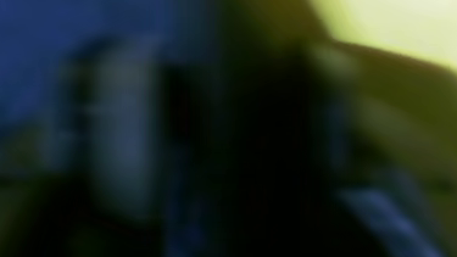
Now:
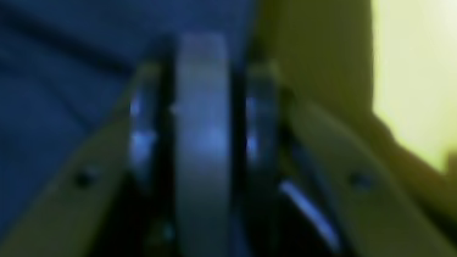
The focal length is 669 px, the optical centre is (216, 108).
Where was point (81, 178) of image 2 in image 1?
on the gripper
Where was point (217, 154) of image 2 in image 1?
moved
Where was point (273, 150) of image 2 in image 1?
on the gripper
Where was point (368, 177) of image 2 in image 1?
on the gripper
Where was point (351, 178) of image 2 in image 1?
on the gripper
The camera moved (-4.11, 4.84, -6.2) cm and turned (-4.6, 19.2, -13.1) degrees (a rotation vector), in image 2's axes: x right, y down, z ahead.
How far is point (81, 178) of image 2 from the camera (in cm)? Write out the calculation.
Same point in image 1: it moves with the camera, so can't triangulate
Estimated depth ~ 8.7 cm
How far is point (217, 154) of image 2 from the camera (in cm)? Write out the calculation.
Same point in image 1: it moved, so can't triangulate
Estimated depth ~ 9.6 cm
